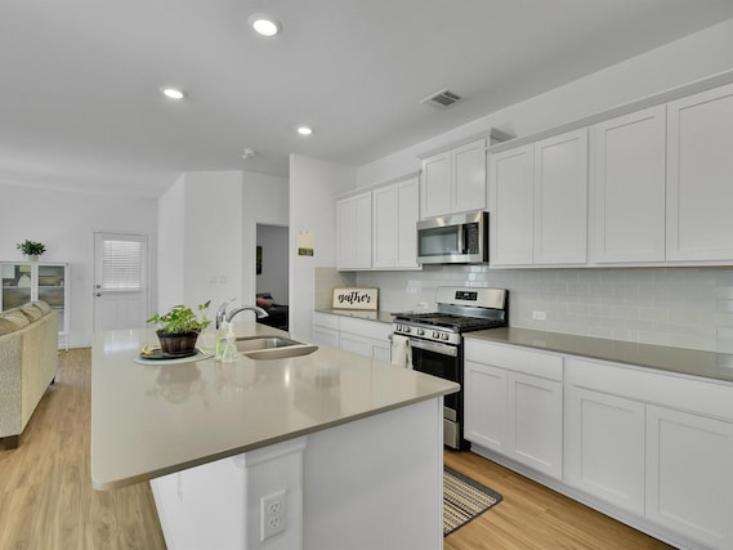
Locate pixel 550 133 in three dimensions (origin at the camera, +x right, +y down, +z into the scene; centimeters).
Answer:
(119, -91, 243)

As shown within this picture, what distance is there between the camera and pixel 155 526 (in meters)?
1.99

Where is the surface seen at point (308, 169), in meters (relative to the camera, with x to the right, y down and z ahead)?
(-0.66, -1.22, 4.50)

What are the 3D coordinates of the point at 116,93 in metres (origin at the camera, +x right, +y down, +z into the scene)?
(-1.87, -1.36, 2.97)

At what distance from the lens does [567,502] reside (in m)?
2.10

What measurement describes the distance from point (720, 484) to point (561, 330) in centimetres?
121

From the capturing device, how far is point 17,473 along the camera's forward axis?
100 inches

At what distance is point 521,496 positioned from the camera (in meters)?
2.17

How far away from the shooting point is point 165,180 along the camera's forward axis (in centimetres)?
573

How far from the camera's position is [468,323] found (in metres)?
2.84

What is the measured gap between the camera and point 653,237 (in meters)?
1.97

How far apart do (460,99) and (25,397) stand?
13.1 ft

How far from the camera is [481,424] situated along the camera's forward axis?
2536 mm

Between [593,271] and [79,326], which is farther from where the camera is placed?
[79,326]

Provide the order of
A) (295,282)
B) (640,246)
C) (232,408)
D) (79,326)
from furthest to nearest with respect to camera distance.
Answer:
(79,326)
(295,282)
(640,246)
(232,408)

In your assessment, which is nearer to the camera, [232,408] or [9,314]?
[232,408]

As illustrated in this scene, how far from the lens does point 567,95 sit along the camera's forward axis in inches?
106

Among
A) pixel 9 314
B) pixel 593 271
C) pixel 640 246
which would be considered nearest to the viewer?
pixel 640 246

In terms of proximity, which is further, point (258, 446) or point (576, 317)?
point (576, 317)

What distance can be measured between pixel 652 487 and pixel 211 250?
504 cm

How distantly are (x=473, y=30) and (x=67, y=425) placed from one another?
422 cm

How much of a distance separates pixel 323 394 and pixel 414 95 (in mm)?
2428

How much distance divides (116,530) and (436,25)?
308 cm
